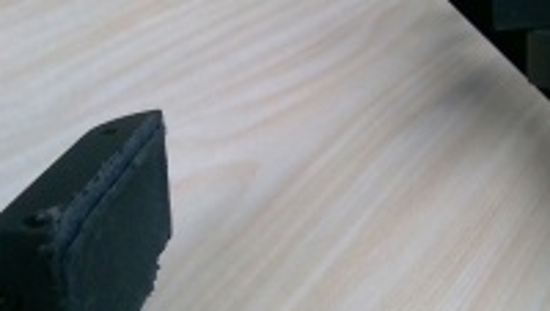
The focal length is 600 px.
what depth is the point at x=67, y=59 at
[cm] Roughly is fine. 24 cm.
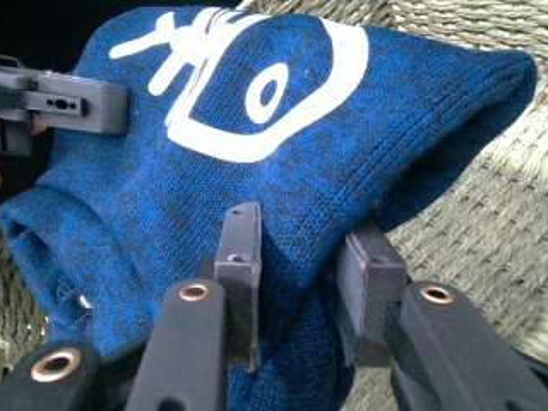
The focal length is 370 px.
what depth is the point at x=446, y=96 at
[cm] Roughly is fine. 8 cm.
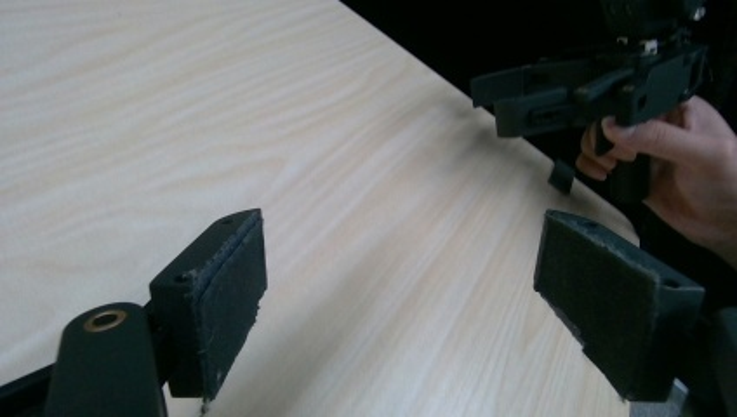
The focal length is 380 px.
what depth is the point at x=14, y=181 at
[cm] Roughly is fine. 16 cm.
